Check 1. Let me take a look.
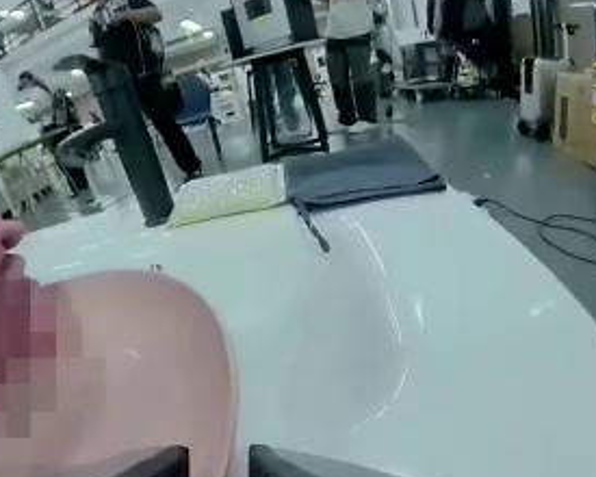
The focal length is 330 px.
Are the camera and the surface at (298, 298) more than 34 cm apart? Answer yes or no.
no
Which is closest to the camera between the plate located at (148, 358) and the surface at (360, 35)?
plate located at (148, 358)
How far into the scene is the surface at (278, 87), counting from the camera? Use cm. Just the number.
246.0
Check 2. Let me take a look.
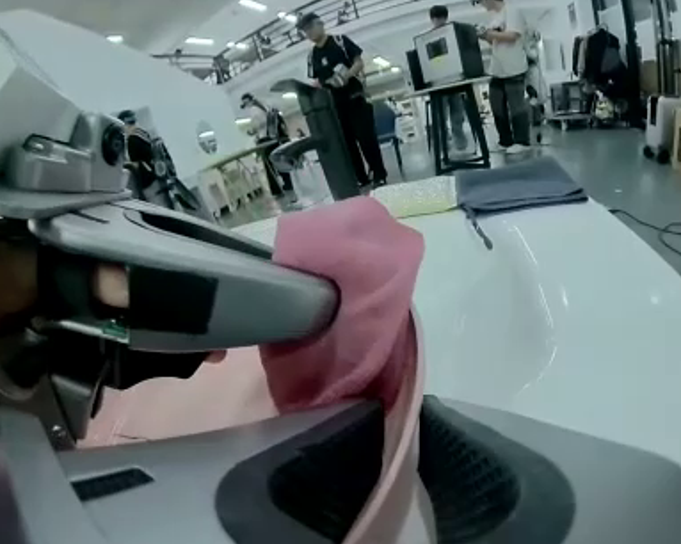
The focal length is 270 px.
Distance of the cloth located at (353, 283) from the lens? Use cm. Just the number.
11.3
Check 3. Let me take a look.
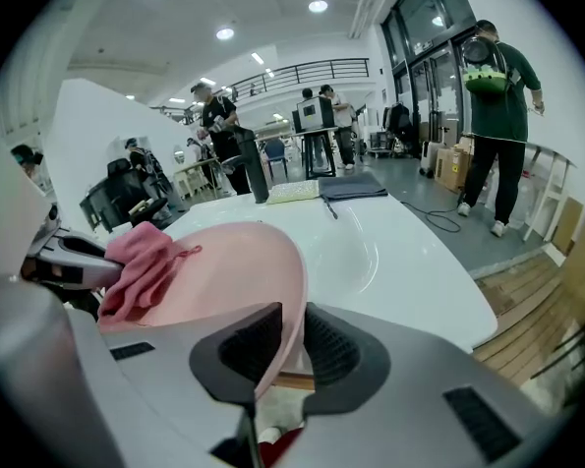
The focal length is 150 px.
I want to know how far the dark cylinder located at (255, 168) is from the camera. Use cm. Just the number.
33.2
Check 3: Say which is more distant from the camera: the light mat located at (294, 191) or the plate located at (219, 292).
light mat
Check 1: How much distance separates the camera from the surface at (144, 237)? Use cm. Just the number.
33.3
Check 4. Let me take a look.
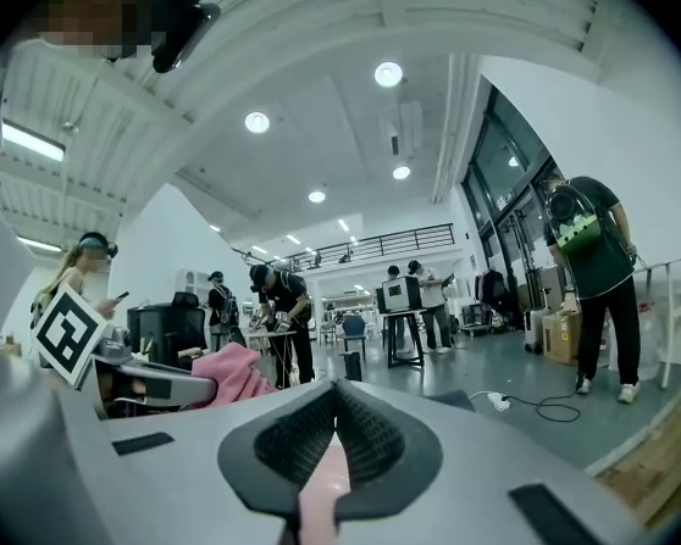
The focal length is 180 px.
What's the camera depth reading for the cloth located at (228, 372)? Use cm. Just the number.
17.0
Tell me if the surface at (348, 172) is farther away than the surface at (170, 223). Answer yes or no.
yes
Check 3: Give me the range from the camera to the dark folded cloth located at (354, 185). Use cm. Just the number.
32.5
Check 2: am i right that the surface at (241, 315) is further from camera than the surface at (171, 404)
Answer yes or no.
no
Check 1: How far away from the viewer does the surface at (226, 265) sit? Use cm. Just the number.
25.9
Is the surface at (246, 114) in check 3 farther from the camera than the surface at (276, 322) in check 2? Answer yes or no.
yes
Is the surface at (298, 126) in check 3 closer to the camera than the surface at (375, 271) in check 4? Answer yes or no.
yes
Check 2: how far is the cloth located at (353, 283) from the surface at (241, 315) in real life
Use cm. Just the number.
4.6
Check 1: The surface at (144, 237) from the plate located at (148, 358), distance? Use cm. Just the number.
22.5
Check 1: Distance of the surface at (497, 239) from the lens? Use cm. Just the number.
22.5
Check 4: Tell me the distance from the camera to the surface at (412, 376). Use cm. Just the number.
186.1
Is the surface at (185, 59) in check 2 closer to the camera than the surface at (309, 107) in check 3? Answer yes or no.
no
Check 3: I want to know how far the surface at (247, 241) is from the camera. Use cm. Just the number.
19.2
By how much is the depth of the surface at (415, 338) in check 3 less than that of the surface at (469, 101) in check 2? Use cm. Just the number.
166.3
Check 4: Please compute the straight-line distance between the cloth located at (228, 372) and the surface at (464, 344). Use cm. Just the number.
369.7
